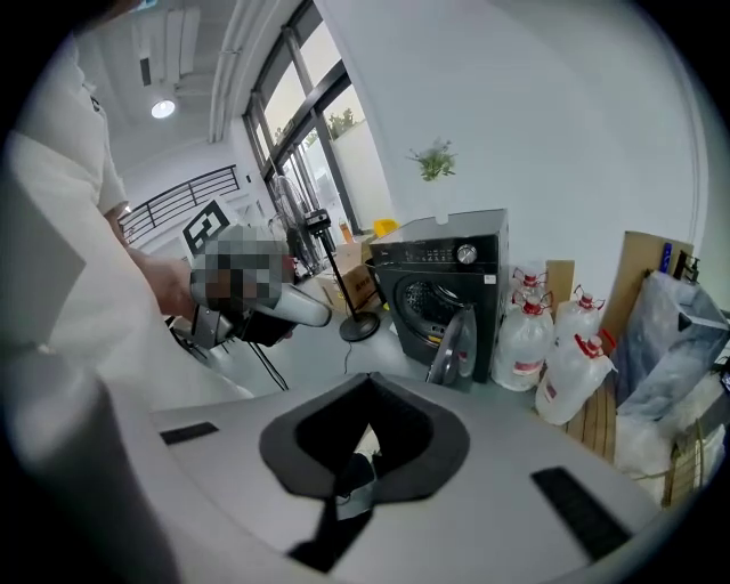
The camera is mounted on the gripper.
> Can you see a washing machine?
yes
